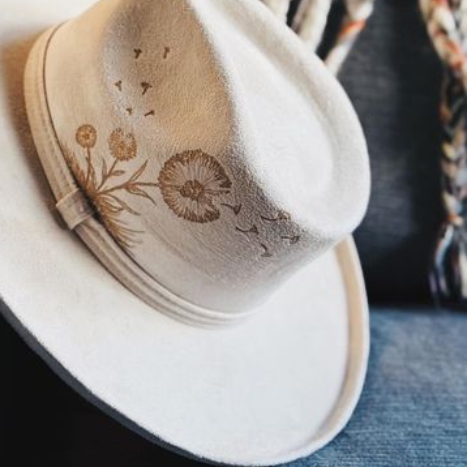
[request] Can you estimate how wide the fringe tassel seen at [348, 34] actually is?
[reply] The real-world width of the fringe tassel seen at [348, 34] is close to 1.4 cm.
[request] Estimate the camera's range to the hat crown seen at [204, 135].
[reply] From where the picture was taken, the hat crown seen at [204, 135] is about 62.3 cm away.
[request] Give me the depth of the ivory cowboy hat seen at [142, 181].
[reply] From the viewpoint of this photo, the ivory cowboy hat seen at [142, 181] is 64.8 cm away.
